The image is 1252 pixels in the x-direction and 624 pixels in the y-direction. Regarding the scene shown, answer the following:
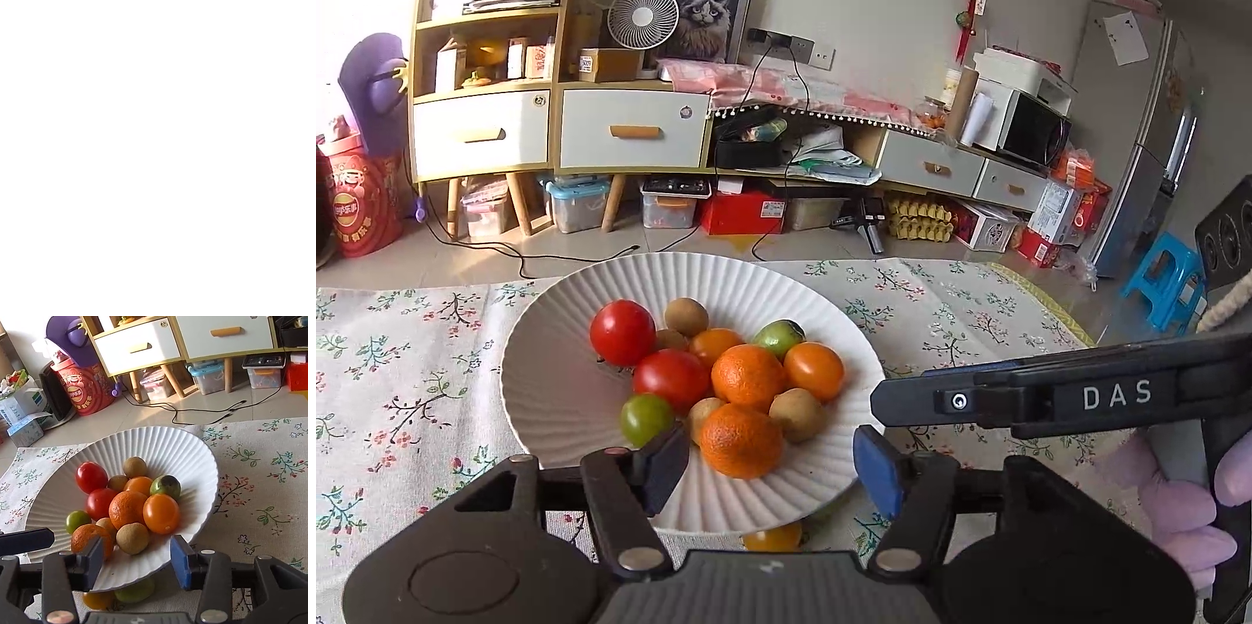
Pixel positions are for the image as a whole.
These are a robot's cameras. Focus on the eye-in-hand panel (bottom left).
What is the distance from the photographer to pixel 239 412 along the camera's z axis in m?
0.97

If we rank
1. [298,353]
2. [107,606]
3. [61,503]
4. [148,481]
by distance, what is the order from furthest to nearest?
[298,353] > [61,503] > [148,481] > [107,606]

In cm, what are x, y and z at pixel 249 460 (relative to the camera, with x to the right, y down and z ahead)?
(10.7, -1.1, 27.9)

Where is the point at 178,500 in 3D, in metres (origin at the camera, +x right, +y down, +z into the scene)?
(0.023, 0.028, 0.240)

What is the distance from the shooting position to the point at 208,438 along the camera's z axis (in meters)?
0.33

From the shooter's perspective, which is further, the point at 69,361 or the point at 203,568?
the point at 69,361

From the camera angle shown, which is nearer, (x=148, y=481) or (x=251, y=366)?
(x=148, y=481)

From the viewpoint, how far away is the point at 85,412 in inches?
54.89

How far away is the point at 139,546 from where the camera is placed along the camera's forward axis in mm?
201

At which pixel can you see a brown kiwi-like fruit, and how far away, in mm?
(132, 538), 201 mm

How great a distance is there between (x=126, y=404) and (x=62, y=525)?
1138 millimetres

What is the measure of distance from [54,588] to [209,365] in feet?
3.77

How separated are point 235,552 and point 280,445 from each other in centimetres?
14.6

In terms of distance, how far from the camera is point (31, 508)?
0.903ft

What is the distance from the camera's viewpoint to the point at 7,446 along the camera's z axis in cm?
155.8

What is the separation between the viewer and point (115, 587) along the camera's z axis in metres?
0.17

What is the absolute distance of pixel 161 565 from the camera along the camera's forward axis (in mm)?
173

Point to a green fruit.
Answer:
[135,590]

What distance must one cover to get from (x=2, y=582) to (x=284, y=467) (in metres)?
0.27
